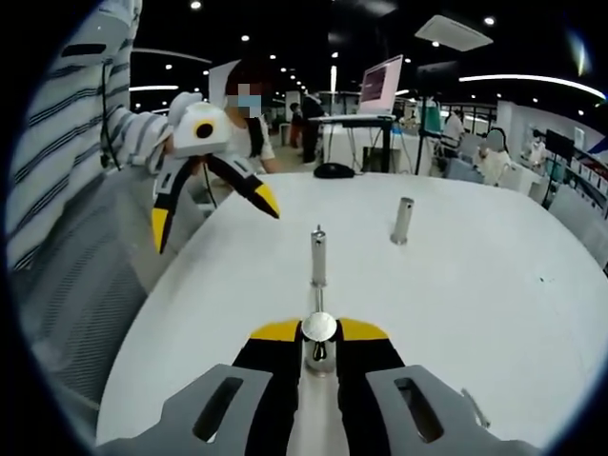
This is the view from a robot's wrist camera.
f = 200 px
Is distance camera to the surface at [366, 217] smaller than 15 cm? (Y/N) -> N
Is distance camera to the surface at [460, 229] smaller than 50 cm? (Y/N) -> Y
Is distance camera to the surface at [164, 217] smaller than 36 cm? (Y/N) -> Y
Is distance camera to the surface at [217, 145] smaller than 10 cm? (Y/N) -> N
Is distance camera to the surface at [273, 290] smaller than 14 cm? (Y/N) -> N
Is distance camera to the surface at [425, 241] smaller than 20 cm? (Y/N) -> N
